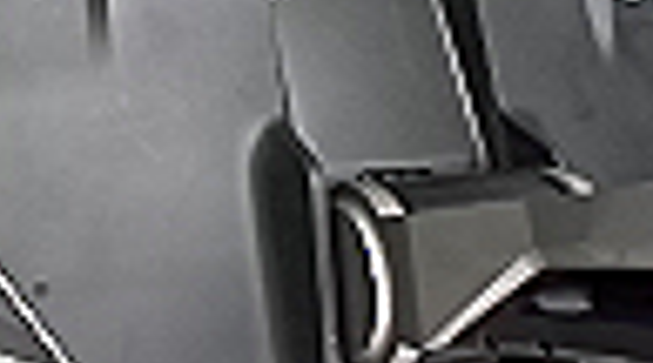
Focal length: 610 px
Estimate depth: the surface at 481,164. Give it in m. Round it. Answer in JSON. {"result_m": 0.55}
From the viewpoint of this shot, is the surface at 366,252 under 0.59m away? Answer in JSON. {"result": true}
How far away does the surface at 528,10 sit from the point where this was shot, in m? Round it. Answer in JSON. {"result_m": 0.57}
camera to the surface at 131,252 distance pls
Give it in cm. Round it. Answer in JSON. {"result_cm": 39}
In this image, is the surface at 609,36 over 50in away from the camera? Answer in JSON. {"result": false}
